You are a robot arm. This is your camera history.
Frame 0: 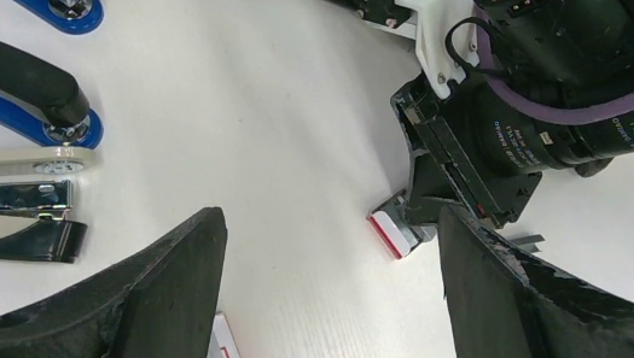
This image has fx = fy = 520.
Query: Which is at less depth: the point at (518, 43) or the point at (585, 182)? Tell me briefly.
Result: Closer: the point at (518, 43)
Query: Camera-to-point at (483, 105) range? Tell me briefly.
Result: About 27.2 centimeters from the camera.
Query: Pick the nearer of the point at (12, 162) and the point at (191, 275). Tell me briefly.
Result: The point at (191, 275).
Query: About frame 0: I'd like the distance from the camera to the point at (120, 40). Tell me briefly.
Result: Looks like 38.1 centimeters.
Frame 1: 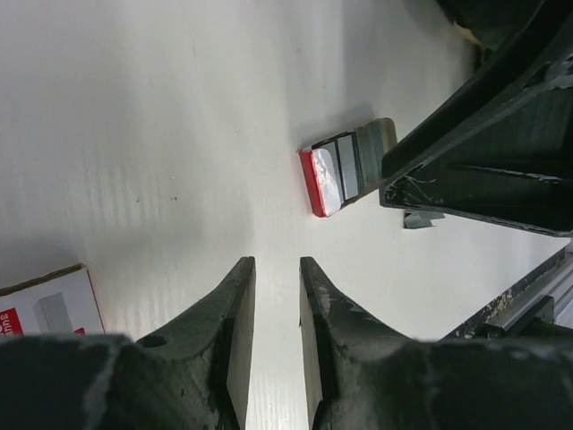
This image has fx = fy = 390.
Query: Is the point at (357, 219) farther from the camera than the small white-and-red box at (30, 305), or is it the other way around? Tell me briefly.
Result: The point at (357, 219) is deeper.
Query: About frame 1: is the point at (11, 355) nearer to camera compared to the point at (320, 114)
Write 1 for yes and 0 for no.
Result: 1
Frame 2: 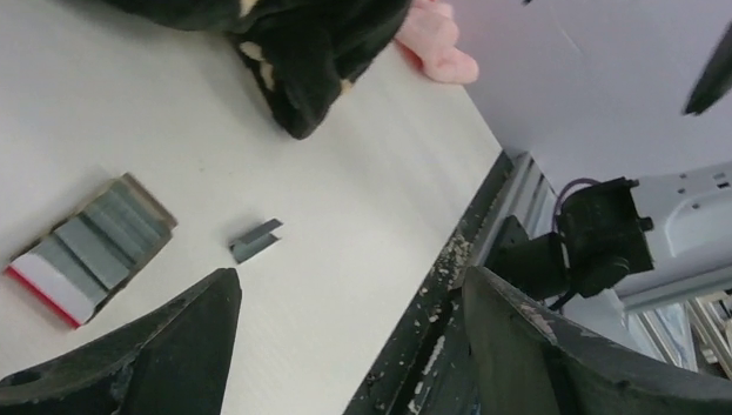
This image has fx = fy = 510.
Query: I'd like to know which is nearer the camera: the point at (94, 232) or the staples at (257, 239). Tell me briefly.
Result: The point at (94, 232) is closer.
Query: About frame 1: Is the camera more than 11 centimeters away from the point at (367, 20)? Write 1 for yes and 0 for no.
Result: 1
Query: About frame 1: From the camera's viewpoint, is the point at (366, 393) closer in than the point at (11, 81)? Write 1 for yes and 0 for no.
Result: 1
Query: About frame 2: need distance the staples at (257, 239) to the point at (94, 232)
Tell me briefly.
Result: Around 9.6 centimeters.
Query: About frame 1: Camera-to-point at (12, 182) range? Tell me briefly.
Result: 12.5 centimeters from the camera.
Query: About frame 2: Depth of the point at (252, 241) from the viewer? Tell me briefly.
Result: About 30.5 centimeters from the camera.
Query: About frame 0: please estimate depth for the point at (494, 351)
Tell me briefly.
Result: It's 9.7 centimeters away.
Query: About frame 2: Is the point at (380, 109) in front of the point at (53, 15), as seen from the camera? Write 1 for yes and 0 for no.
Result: 0
